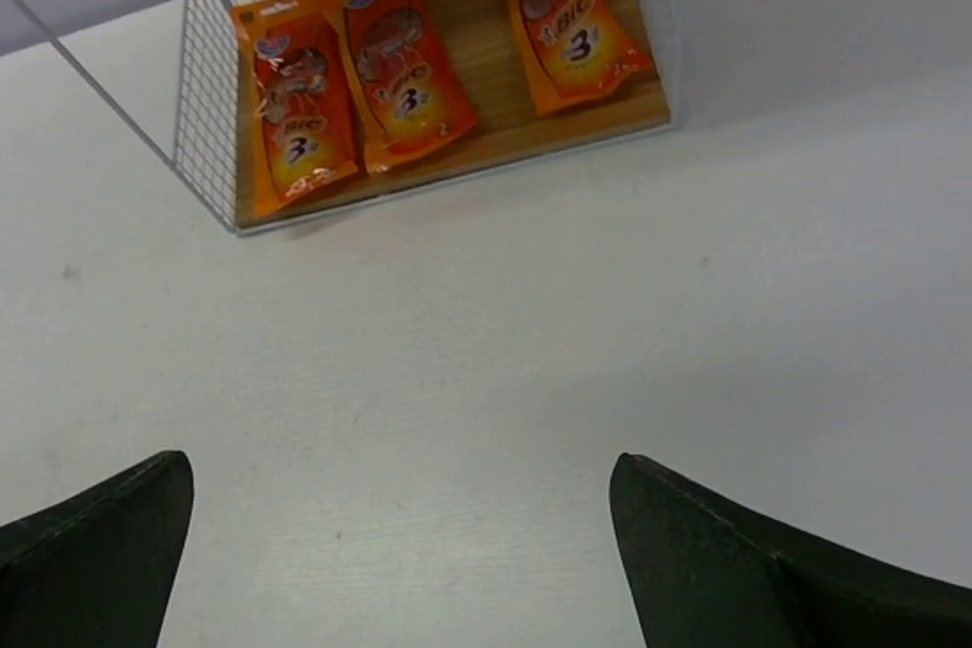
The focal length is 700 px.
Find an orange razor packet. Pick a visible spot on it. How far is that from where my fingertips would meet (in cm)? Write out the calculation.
Where the fingertips would meet: at (387, 457), depth ≈ 14.9 cm
Orange razor packet: at (410, 100), depth ≈ 44.3 cm
Ahead = object depth - fingertip depth = 44.3 - 14.9 = 29.4 cm
Right of the fingertips ≈ 0.9 cm
Down from the fingertips ≈ -18.9 cm
Distance = √(ahead² + right² + down²) = √(29.4² + 0.9² + (-18.9)²) = 35.0 cm
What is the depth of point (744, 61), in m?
0.424
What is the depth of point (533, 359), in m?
0.400
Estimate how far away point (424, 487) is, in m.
0.393
